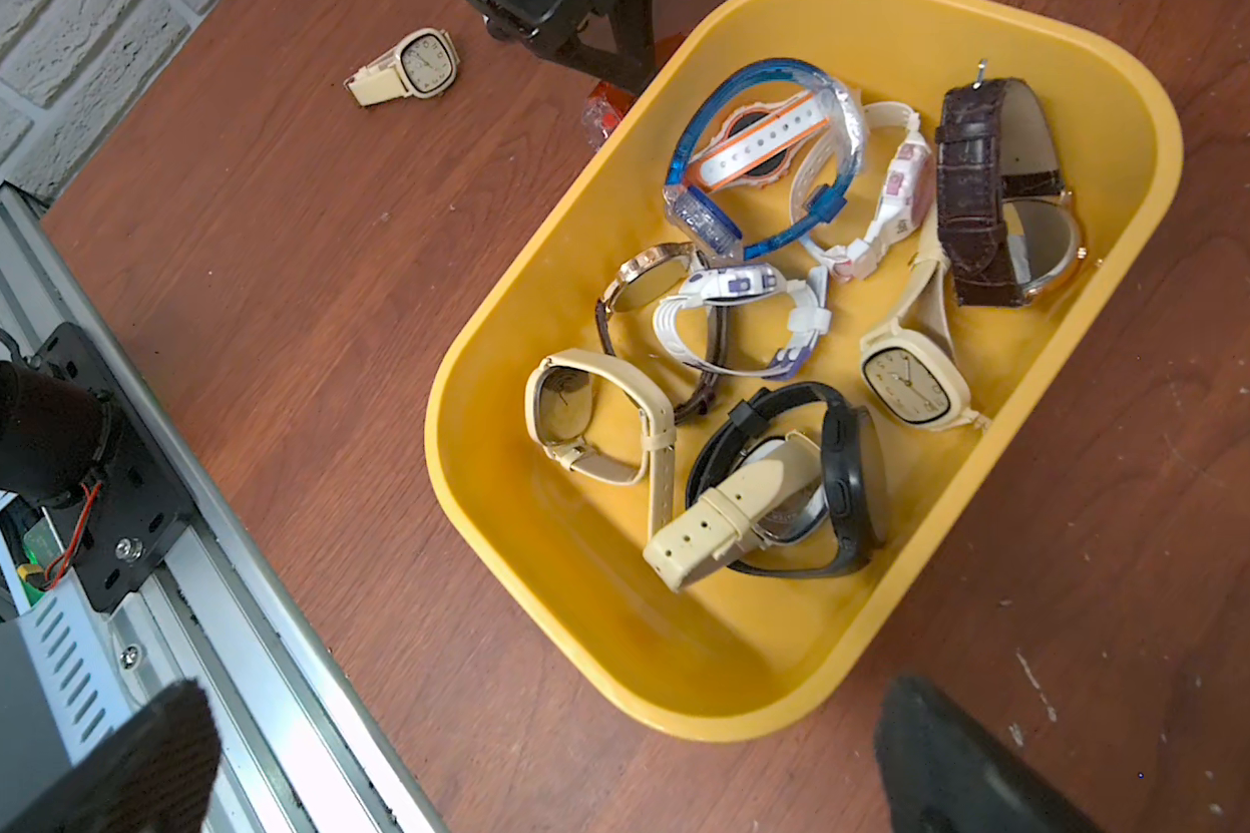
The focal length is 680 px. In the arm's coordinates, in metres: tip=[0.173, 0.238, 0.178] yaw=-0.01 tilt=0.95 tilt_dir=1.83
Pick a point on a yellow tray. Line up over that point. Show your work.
Yellow tray: pixel (719, 661)
Where the gripper would land: (695, 701)
Offset right in the image ≈ 0.000 m
Offset up in the image ≈ 0.011 m
Image right, in the arm's axes = (cos(yaw), sin(yaw)) = (cos(-0.01), sin(-0.01)) = (1.000, -0.010)
Image up, in the arm's axes = (-sin(yaw), cos(yaw)) = (0.010, 1.000)
Move = offset right × image right + offset up × image up = 0.000 × (1.000, -0.010) + 0.011 × (0.010, 1.000) = (0.000, 0.011) m
New position = tip + move = (0.173, 0.238) + (0.000, 0.011) = (0.173, 0.249) m
Length of the move = √(0.000² + 0.011²) = 0.011 m
Already lined up (within 0.02 m)? 0.011 < 0.02, so yes
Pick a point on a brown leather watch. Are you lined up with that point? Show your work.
Brown leather watch: pixel (993, 134)
Where the gripper would land: (695, 701)
Offset right in the image ≈ 0.108 m
Offset up in the image ≈ 0.150 m
Image right, in the arm's axes = (cos(yaw), sin(yaw)) = (cos(-0.01), sin(-0.01)) = (1.000, -0.010)
Image up, in the arm's axes = (-sin(yaw), cos(yaw)) = (0.010, 1.000)
Move = offset right × image right + offset up × image up = 0.108 × (1.000, -0.010) + 0.150 × (0.010, 1.000) = (0.110, 0.149) m
New position = tip + move = (0.173, 0.238) + (0.110, 0.149) = (0.283, 0.387) m
Length of the move = √(0.110² + 0.149²) = 0.185 m
Lined up (within 0.02 m)? 0.185 ≥ 0.02, so no
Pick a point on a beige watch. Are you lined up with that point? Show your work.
Beige watch: pixel (418, 67)
Where the gripper would land: (695, 701)
Offset right in the image ≈ -0.147 m
Offset up in the image ≈ 0.316 m
Image right, in the arm's axes = (cos(yaw), sin(yaw)) = (cos(-0.01), sin(-0.01)) = (1.000, -0.010)
Image up, in the arm's axes = (-sin(yaw), cos(yaw)) = (0.010, 1.000)
Move = offset right × image right + offset up × image up = -0.147 × (1.000, -0.010) + 0.316 × (0.010, 1.000) = (-0.144, 0.317) m
New position = tip + move = (0.173, 0.238) + (-0.144, 0.317) = (0.029, 0.555) m
Length of the move = √((-0.144)² + 0.317²) = 0.348 m
Lined up (within 0.02 m)? 0.348 ≥ 0.02, so no
